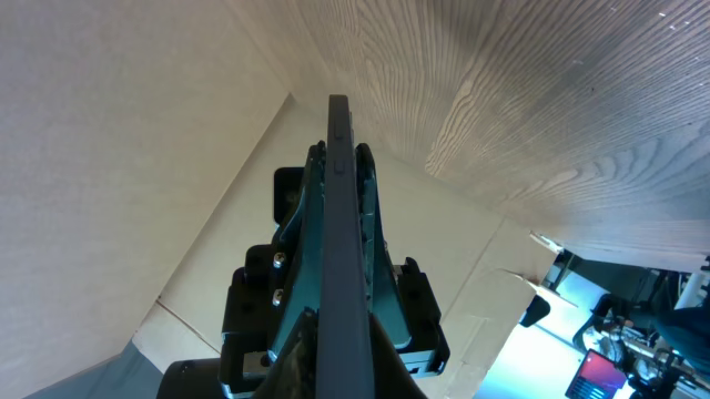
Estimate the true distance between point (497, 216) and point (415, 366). 777 millimeters
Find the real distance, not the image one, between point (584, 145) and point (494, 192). 340 millimeters
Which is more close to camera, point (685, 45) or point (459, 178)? point (685, 45)
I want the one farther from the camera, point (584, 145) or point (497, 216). point (497, 216)
